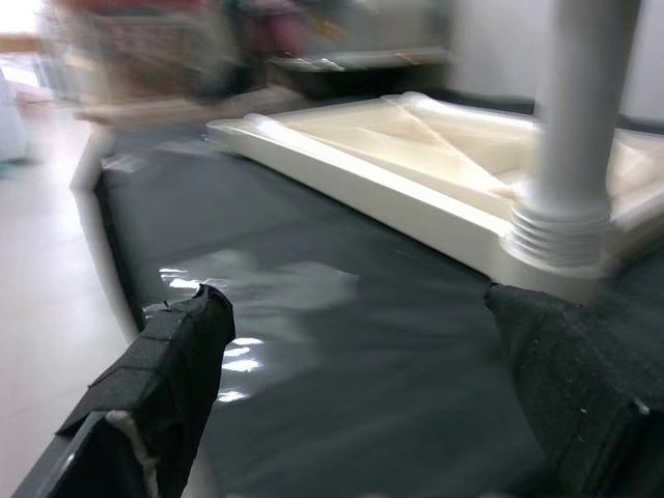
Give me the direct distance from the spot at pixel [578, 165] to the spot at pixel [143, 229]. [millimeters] I'd say 357 mm.
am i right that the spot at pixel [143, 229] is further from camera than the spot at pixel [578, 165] yep
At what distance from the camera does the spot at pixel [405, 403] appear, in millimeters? 200 mm or so.
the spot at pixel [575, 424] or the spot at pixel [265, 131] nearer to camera The closer one is the spot at pixel [575, 424].
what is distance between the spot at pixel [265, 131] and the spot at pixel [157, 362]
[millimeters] Estimated: 511 mm.
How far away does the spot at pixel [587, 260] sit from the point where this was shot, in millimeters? Approximately 219 mm.
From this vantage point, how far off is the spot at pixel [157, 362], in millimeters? 69 mm or so.
